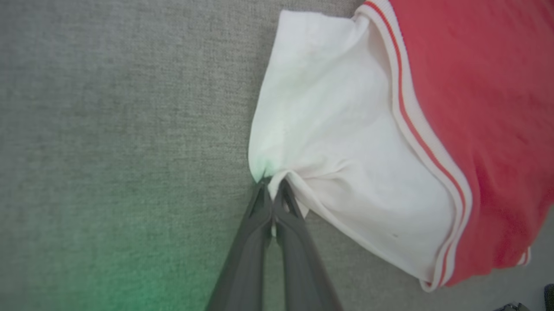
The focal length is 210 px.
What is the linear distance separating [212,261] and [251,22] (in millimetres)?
123

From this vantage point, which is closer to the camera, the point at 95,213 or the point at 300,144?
the point at 95,213

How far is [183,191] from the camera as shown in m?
0.096

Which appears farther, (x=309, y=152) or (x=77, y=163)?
(x=309, y=152)

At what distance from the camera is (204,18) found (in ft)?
0.349

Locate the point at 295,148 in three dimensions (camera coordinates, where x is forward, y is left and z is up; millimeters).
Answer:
(114, -11, 1)

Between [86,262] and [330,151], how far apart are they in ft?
0.426

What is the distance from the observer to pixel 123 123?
0.301 feet

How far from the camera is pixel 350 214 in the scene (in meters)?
0.108

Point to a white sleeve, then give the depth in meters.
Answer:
(328, 142), 0.130 meters

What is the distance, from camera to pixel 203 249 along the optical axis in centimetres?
9.9

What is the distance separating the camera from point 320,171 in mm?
123

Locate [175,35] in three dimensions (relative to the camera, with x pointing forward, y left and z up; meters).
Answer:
(0.102, 0.049, 0.057)

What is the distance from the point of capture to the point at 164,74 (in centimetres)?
9.8

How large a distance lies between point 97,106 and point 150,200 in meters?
0.047

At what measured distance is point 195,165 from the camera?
0.097 m

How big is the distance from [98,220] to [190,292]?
5.2 cm
